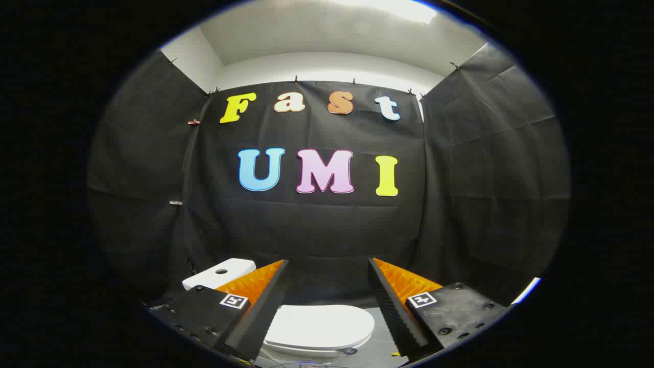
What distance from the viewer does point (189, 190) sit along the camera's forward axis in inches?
35.09

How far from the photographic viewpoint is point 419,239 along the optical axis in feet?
3.436

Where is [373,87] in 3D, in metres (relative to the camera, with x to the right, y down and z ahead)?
(0.415, -1.183, 1.344)

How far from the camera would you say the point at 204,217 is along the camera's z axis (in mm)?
899

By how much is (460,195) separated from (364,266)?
80.5 centimetres

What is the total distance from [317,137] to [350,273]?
1086 millimetres

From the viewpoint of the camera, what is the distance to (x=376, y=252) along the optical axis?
3.263 feet

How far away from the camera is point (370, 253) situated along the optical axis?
3.240ft

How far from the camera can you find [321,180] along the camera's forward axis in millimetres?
1033

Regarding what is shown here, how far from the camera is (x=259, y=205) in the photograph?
958 mm

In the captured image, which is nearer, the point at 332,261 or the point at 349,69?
the point at 332,261

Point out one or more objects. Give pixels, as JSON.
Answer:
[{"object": "white strip", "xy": [526, 291]}]

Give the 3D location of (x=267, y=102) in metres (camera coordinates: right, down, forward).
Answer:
(-0.552, -0.875, 1.189)

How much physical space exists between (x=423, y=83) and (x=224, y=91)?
2.284 meters

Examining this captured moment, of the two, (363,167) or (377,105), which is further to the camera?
(377,105)

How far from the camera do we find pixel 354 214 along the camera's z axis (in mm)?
1008

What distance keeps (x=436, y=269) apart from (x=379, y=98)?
1.667m

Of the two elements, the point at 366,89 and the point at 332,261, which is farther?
the point at 366,89
